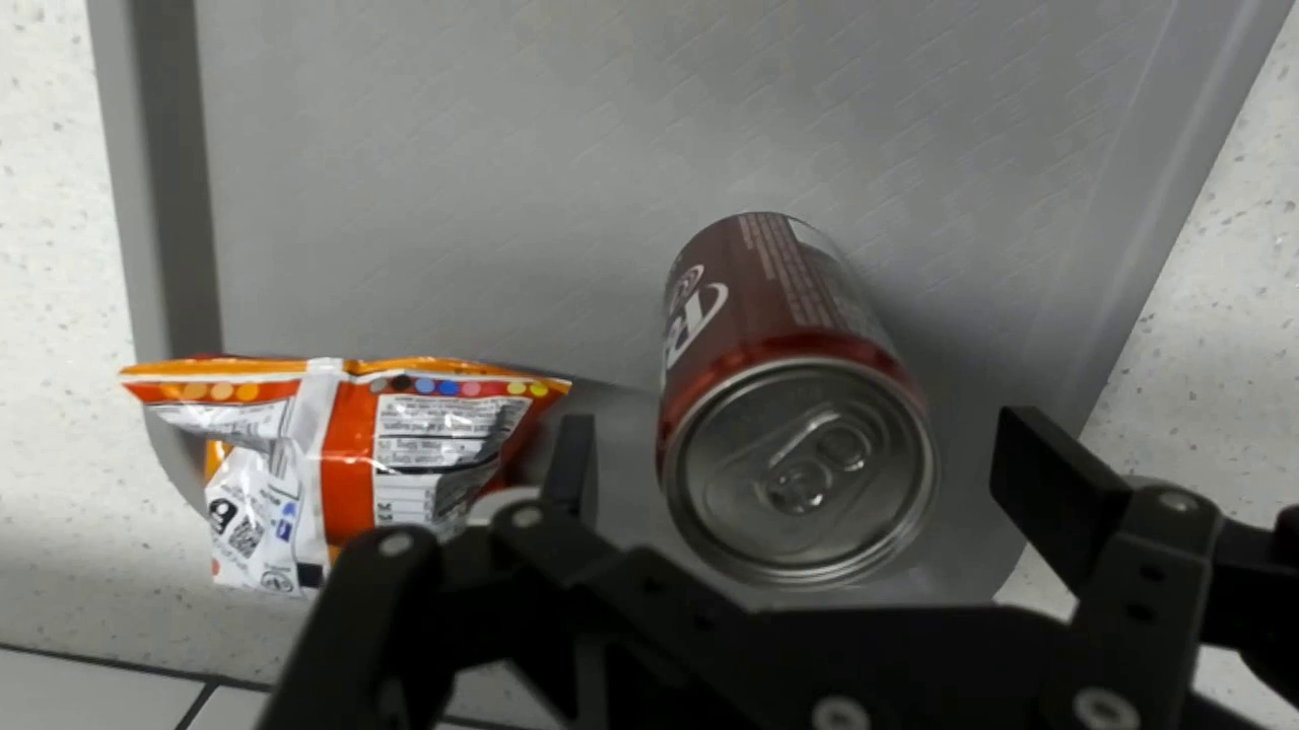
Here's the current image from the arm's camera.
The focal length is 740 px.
1. At what distance from the camera does the can appear in cm? Just the number.
14.3
2. For my lab report, what is the width of the can in cm? Just the number.
5.0
